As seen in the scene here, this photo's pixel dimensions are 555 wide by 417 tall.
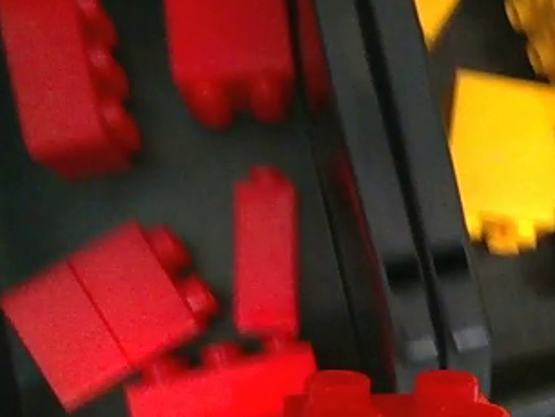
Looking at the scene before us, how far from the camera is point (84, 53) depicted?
7.89 inches

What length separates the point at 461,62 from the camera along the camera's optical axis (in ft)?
0.74

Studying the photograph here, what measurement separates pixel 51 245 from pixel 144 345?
5.4 cm

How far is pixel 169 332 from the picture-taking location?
18.5 cm

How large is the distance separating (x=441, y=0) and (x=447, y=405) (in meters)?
0.15

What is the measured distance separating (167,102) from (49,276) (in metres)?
0.07

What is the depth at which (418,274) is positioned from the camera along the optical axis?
14.1cm

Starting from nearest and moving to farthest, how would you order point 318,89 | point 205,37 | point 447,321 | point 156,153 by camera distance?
point 447,321, point 318,89, point 205,37, point 156,153

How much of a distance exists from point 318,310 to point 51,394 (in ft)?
0.26

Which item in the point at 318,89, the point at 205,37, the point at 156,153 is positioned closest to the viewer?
the point at 318,89

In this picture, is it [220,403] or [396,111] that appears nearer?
[396,111]

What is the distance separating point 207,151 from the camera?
225 millimetres

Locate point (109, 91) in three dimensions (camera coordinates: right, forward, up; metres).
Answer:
(-0.045, 0.210, 0.032)

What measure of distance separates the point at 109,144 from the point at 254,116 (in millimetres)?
46

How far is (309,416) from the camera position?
71 millimetres

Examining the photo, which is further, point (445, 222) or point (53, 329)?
point (53, 329)

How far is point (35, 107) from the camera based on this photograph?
198 millimetres

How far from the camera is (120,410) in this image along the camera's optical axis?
213 mm

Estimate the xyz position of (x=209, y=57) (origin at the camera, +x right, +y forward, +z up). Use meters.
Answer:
(-0.017, 0.197, 0.040)

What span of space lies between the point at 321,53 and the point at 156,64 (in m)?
0.09

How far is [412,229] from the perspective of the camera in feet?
0.48

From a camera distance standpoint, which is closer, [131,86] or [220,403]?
[220,403]

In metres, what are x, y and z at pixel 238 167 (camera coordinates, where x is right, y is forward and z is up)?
(-0.011, 0.224, 0.012)
